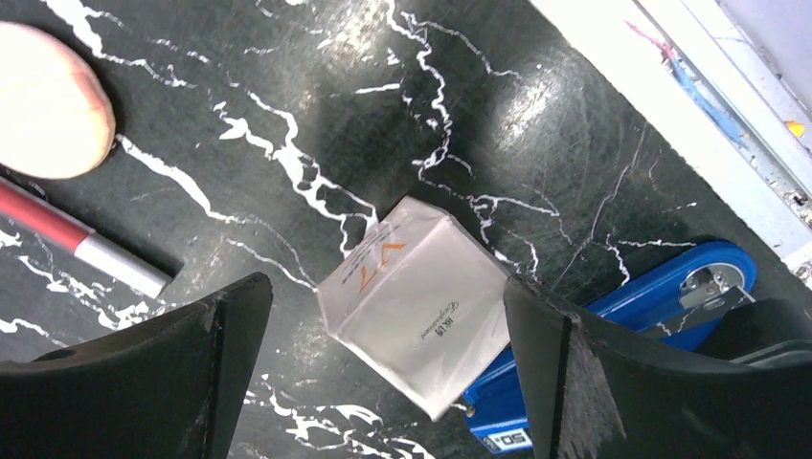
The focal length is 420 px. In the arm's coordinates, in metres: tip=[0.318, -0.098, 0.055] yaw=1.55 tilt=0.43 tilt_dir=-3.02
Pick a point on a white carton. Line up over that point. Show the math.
White carton: at (410, 296)
Where the gripper would land: (384, 282)
Gap right in the image ≈ 0.010 m
Gap up in the image ≈ -0.002 m
Image right, in the arm's axes = (cos(yaw), sin(yaw)) = (cos(1.55), sin(1.55)) = (0.021, 1.000)
Image up, in the arm's axes = (-sin(yaw), cos(yaw)) = (-1.000, 0.021)
Move = gap right × image right + gap up × image up = 0.010 × (0.021, 1.000) + (-0.002) × (-1.000, 0.021) = (0.002, 0.010) m
Goal = tip + move = (0.318, -0.098) + (0.002, 0.010) = (0.320, -0.088) m
Distance to move = √(0.002² + 0.010²) = 0.010 m
Already lined up (within 0.02 m)? 0.010 < 0.02, so yes
